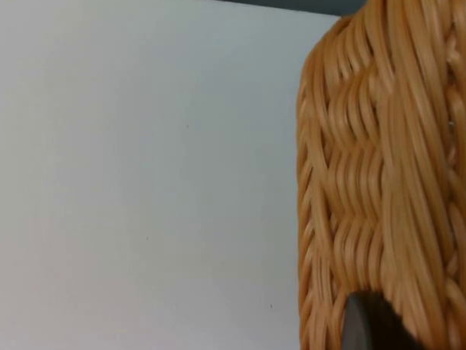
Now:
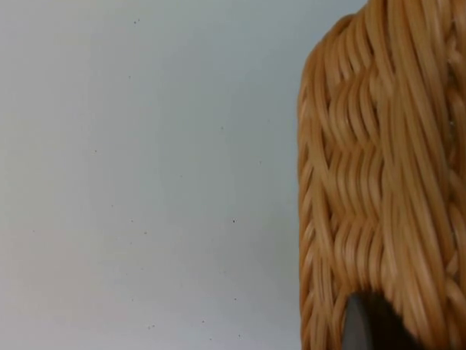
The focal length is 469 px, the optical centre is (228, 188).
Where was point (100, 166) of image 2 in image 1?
[147, 245]
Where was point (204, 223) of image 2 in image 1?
[240, 302]
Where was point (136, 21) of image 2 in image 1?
[185, 115]
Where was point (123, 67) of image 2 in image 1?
[172, 155]
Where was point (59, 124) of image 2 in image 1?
[113, 207]
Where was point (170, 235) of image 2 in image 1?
[208, 313]
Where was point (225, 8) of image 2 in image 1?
[265, 101]
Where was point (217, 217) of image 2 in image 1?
[253, 296]
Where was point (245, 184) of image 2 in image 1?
[281, 264]
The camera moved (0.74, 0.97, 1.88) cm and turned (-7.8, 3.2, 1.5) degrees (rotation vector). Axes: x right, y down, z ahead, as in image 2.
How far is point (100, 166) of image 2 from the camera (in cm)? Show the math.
Same point in image 1: (147, 245)
Lens distortion: small
Without the rotation = (147, 245) rotated by (7.8, -3.2, -1.5) degrees = (121, 184)
Shift in x = 121 − 100 = 21 px
Pixels from centre = 121 − 228 = -107 px
Depth = (focal length × move right − pixels from centre × move ahead) / shift = (469 × 0.74 − (-107) × 1.88) / 21 = (347.06 − (-201.16)) / 21 = 548.22 / 21 = 26.1 cm
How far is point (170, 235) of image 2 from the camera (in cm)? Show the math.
Same point in image 1: (208, 313)
Lens distortion: small
Without the rotation = (208, 313) rotated by (7.8, -3.2, -1.5) degrees = (185, 248)
Shift in x = 185 − 170 = 15 px
Pixels from centre = 185 − 228 = -43 px
Depth = (focal length × move right − pixels from centre × move ahead) / shift = (469 × 0.74 − (-43) × 1.88) / 15 = (347.06 − (-80.84)) / 15 = 427.9 / 15 = 28.5 cm
